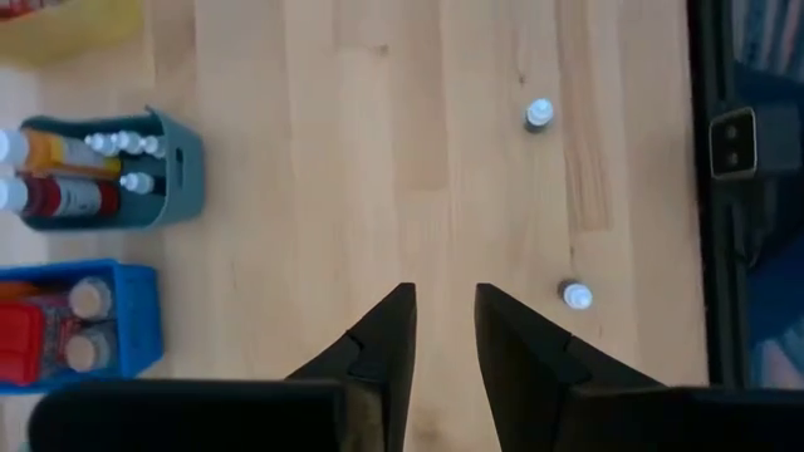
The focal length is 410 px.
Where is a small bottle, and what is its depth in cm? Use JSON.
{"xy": [40, 152], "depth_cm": 33.0}
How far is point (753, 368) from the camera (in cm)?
30.3
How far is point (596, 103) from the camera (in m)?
0.323
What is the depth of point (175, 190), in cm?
33.7
